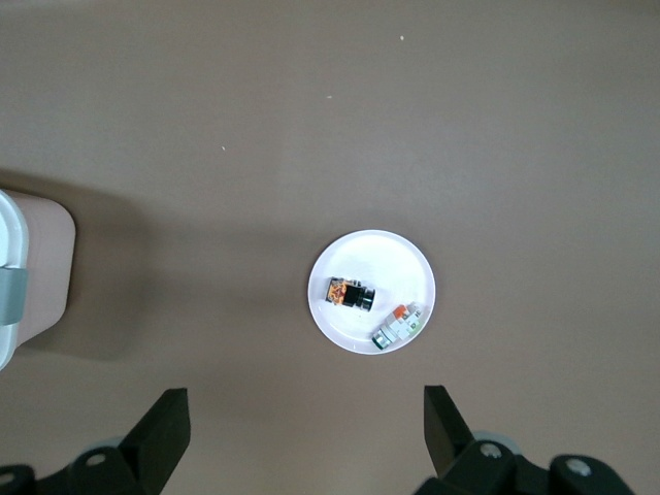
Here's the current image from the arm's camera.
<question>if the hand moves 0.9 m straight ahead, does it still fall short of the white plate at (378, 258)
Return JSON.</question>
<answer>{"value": false}</answer>
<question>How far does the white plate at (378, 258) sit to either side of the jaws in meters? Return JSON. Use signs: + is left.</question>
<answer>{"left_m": -0.08}</answer>
